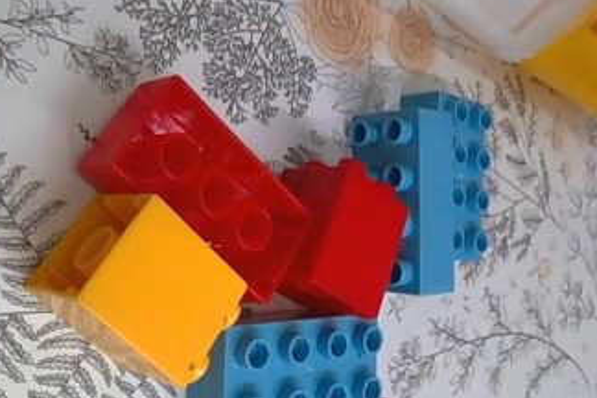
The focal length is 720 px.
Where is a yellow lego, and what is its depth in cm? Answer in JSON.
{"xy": [139, 284], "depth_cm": 17.1}
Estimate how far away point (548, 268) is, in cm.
35.2
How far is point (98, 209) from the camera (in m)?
0.190
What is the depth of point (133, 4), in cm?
21.1
